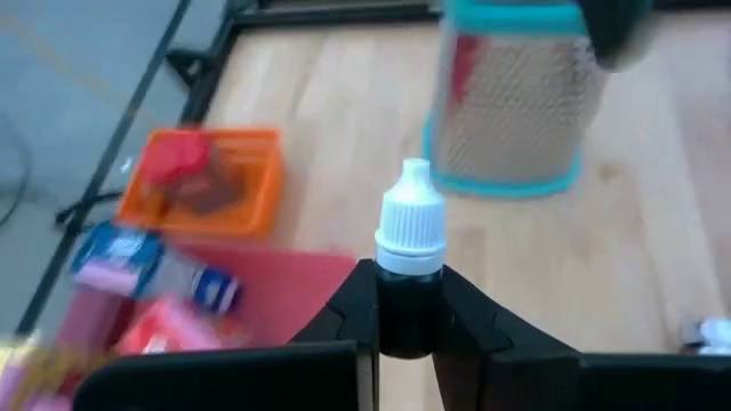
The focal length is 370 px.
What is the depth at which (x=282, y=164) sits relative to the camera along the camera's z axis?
40.6 cm

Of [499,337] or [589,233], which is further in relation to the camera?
[589,233]

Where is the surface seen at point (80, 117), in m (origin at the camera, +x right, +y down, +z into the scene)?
(-1.300, -0.415, 1.651)

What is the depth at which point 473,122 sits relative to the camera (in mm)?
307

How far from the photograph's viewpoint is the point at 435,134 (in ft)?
1.106

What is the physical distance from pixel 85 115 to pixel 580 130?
200.5cm

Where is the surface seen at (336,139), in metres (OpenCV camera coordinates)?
(-0.036, -0.078, 0.416)

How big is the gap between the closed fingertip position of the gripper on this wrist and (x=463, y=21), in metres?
0.191

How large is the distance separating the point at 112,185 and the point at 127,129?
26.3 centimetres

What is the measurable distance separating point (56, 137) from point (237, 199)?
1770mm

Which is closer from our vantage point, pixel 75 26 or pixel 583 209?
pixel 583 209

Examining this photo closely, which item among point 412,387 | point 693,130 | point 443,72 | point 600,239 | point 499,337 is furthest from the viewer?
point 693,130

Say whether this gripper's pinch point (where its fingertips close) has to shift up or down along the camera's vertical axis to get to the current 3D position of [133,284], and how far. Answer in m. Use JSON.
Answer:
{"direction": "down", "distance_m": 0.033}

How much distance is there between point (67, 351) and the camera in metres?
0.271

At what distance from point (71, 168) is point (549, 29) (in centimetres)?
189.2

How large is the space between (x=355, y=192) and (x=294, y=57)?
21.6cm

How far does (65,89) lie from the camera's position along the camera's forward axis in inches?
68.23

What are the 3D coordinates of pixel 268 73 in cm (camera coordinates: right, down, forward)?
(-12.7, -17.3, 47.1)

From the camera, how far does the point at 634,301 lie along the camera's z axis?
30.6cm

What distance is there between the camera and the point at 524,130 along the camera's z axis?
1.007 ft

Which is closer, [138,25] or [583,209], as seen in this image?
[583,209]

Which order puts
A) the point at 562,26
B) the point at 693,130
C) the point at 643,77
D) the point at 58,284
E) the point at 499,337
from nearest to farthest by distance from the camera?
the point at 499,337 < the point at 562,26 < the point at 693,130 < the point at 643,77 < the point at 58,284

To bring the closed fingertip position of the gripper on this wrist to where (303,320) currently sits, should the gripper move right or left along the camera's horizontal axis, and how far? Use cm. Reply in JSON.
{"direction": "left", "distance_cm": 7.0}

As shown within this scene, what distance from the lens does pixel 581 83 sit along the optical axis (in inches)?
10.53

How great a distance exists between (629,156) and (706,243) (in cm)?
9.8

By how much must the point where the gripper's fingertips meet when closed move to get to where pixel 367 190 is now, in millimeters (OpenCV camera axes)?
(-12, -39, 276)

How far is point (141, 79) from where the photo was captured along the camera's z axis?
1.691 m
